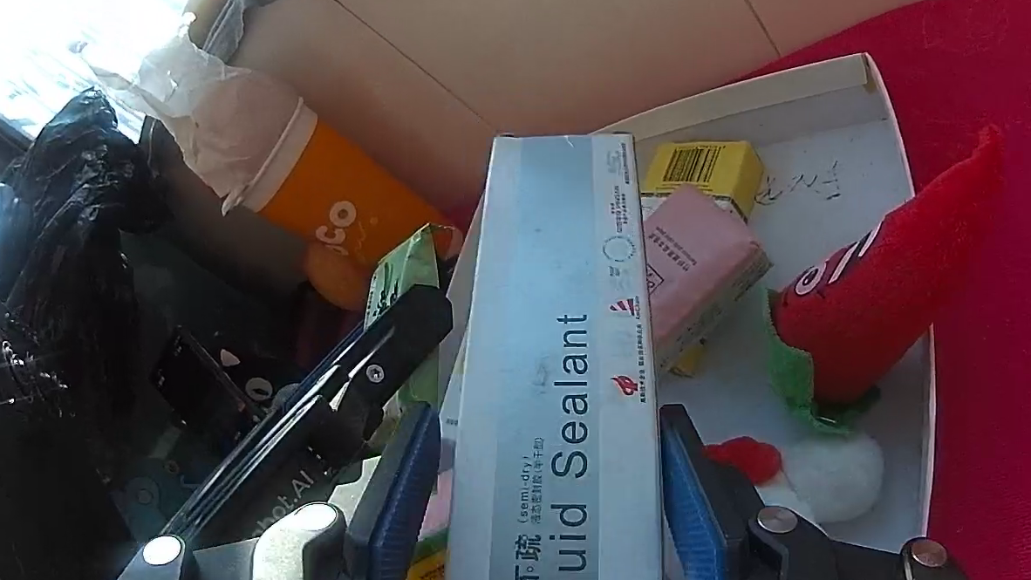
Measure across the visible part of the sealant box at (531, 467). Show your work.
Actual span ≈ 3.7 cm
Edges: (455, 465), (658, 472)
Span in the image = √((658 - 455)² + (472 - 465)²) = 203 px
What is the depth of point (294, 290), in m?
0.584
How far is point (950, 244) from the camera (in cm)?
11.7
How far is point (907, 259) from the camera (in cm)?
12.4
